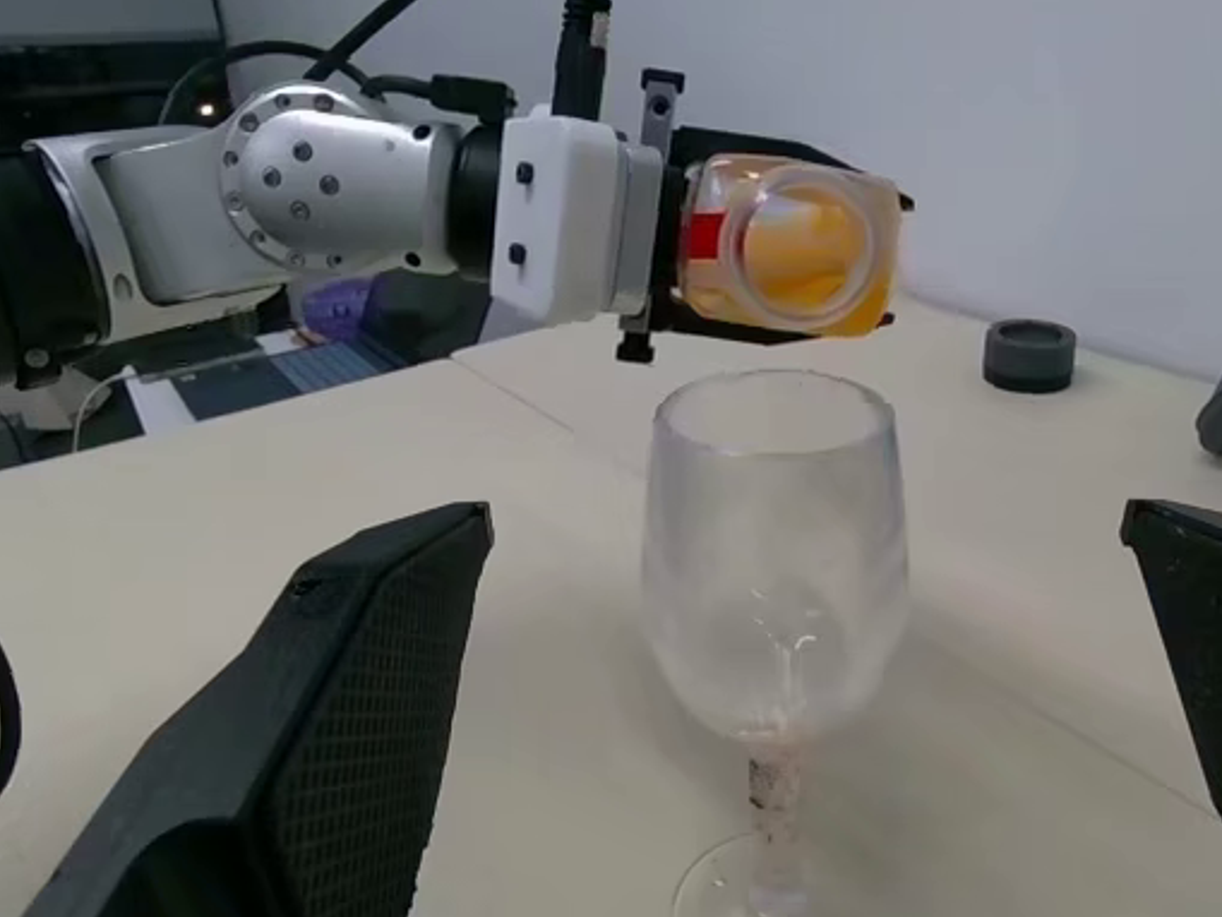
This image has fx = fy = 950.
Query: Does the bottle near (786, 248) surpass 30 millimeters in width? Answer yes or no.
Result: yes
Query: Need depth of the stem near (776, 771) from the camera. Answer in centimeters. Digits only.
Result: 24.0
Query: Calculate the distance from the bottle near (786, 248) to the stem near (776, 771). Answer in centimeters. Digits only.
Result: 13.5
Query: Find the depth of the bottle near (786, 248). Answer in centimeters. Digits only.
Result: 24.7
